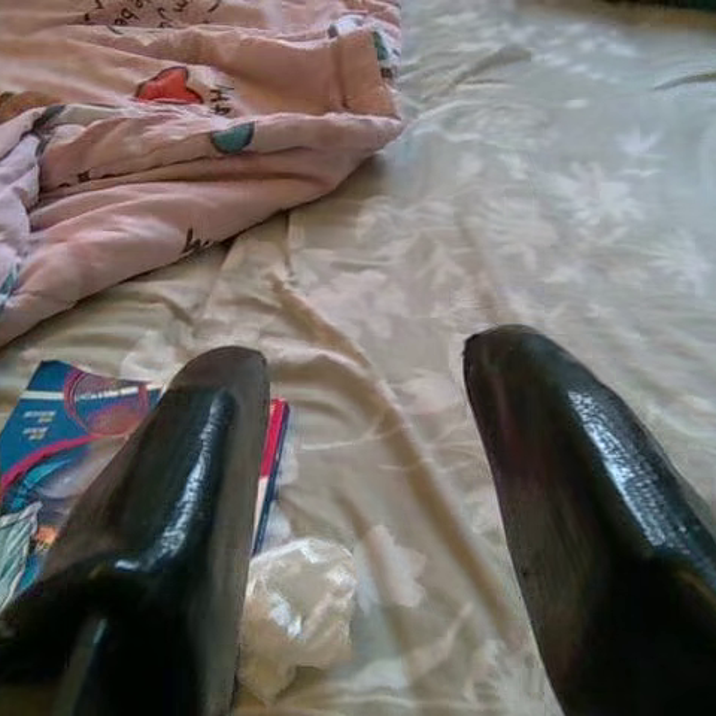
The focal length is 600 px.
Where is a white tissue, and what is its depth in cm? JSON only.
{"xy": [302, 582], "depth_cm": 26.3}
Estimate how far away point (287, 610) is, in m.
0.256
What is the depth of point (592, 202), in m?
0.528
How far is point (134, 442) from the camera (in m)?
0.069
